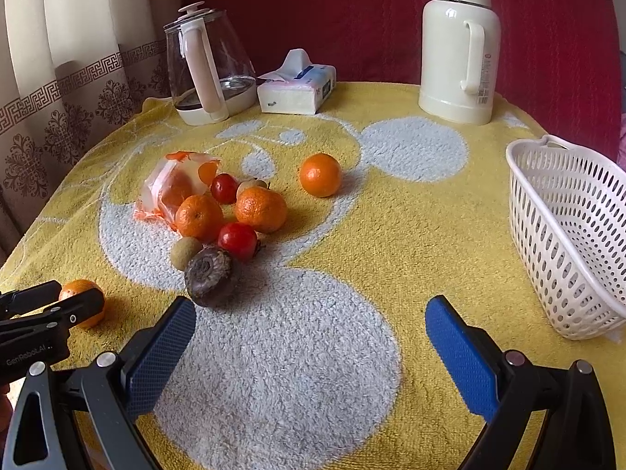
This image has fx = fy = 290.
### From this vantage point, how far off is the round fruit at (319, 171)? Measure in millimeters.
239 mm

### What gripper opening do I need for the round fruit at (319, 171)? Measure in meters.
0.037 m

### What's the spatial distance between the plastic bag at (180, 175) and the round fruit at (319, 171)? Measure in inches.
4.9 in

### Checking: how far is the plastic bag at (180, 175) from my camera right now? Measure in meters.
0.236 m

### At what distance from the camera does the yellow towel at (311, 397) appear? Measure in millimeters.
130 mm

